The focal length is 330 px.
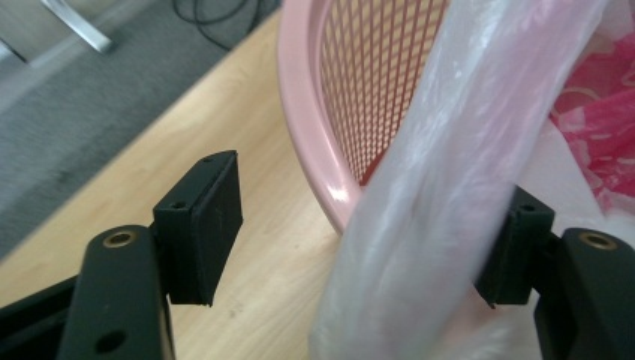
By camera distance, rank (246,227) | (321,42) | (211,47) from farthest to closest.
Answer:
1. (211,47)
2. (246,227)
3. (321,42)

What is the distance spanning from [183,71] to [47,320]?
1373 mm

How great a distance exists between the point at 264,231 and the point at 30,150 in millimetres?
1266

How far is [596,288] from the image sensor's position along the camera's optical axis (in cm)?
5.7

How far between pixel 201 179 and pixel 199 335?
0.948ft

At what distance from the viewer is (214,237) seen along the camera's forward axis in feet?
0.278

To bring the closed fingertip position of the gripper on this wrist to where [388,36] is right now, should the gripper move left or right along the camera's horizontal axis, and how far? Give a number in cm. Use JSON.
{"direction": "right", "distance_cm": 3.4}

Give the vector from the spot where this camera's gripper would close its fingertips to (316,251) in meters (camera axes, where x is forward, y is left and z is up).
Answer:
(0.232, 0.011, -0.073)

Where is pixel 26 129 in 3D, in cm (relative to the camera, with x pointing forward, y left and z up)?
(119.1, 107.6, 18.6)

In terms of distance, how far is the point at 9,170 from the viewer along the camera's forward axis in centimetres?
112.3

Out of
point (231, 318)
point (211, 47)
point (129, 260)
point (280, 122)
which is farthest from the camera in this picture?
point (211, 47)

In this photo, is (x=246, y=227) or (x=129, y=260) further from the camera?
(x=246, y=227)

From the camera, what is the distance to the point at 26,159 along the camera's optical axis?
113.9 cm

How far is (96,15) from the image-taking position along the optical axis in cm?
142.5

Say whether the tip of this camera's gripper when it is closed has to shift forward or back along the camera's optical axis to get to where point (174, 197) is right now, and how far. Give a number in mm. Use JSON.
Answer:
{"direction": "back", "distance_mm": 33}

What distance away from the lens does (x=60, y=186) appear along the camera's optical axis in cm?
109.0

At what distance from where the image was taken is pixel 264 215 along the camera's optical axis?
36.2 cm

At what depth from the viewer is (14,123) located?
120.4cm

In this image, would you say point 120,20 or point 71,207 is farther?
point 120,20

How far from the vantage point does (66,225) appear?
1.206 feet

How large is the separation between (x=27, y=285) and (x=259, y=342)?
0.258 m

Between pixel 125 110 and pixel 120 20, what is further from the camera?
pixel 120 20

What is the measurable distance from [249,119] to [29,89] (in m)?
1.382

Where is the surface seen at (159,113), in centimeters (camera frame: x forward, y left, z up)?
(119.2, 58.2, 24.6)

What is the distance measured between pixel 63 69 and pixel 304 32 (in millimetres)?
1616

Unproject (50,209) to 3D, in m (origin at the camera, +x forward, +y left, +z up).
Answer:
(1.058, 0.878, -0.095)

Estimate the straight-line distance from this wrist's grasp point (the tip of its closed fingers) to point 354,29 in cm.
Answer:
10.3
